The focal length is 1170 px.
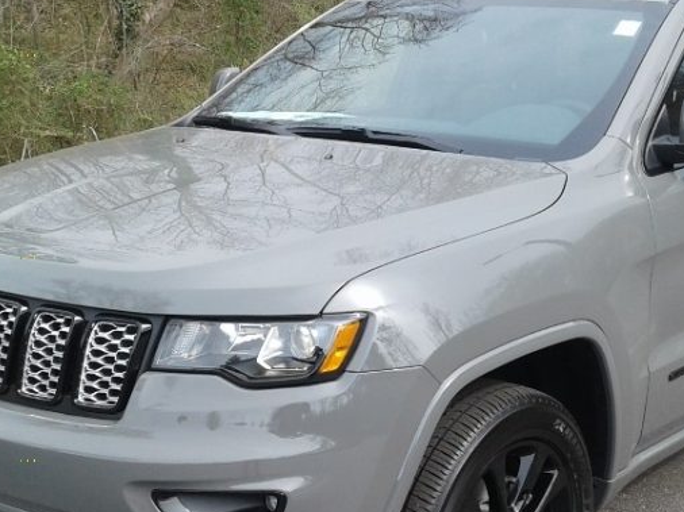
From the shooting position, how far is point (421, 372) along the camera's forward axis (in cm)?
254

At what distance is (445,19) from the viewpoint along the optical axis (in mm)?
4130

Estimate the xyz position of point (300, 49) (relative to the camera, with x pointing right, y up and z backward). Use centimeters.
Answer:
(-16, 79, -450)

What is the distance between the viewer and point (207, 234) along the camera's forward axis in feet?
9.03

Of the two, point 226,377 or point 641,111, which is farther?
point 641,111

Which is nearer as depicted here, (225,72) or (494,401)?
(494,401)

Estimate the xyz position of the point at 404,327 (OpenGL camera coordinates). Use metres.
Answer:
(0.14, -0.15, -2.53)

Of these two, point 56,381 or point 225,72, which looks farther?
point 225,72

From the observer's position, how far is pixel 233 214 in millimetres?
2901

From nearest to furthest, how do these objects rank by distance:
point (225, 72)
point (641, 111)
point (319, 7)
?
1. point (641, 111)
2. point (225, 72)
3. point (319, 7)

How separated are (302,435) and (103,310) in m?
0.52

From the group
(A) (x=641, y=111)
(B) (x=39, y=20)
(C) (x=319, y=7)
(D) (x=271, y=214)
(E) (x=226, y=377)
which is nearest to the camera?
(E) (x=226, y=377)

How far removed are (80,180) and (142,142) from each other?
0.59 metres

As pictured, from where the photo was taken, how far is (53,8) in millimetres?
23362

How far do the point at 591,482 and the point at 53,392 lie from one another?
145cm

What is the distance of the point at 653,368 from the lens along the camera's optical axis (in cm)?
333

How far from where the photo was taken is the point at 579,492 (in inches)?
122

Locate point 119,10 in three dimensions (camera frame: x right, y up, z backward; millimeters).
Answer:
(-3188, 3535, -17110)

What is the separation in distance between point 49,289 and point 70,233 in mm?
254

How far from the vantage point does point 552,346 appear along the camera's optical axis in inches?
119

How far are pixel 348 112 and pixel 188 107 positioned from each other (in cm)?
1146

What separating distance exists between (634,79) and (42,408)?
6.48 feet

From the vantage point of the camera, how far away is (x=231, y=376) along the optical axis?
2437mm
